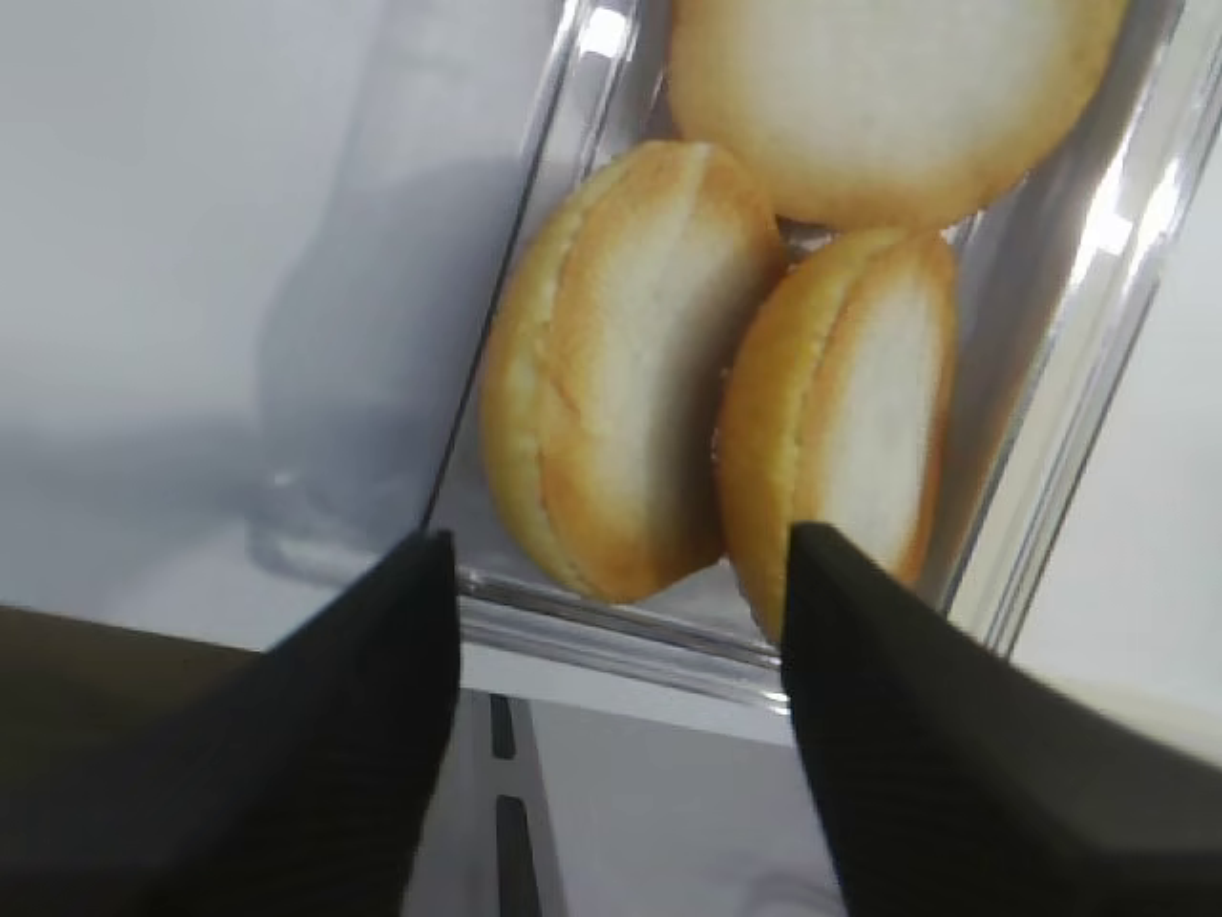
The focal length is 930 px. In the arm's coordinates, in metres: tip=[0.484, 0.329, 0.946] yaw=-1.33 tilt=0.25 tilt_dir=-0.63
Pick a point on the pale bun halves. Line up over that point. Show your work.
Pale bun halves: pixel (631, 390)
Going straight down, the gripper lands at: (566, 522)
Error right in the image ≈ 0.014 m
Error up in the image ≈ 0.021 m
Image right, in the arm's axes = (cos(yaw), sin(yaw)) = (cos(-1.33), sin(-1.33)) = (0.238, -0.971)
Image up, in the arm's axes = (-sin(yaw), cos(yaw)) = (0.971, 0.238)
Move = error right * image right + error up * image up = 0.014 * (0.238, -0.971) + 0.021 * (0.971, 0.238) = (0.024, -0.009) m
Target = tip + move = (0.484, 0.329) + (0.024, -0.009) = (0.508, 0.320) m
Distance to move = sqrt(0.024^2 + (-0.009)^2) = 0.026 m
Lined up before moving (within 0.02 m)? 0.026 >= 0.02, so no
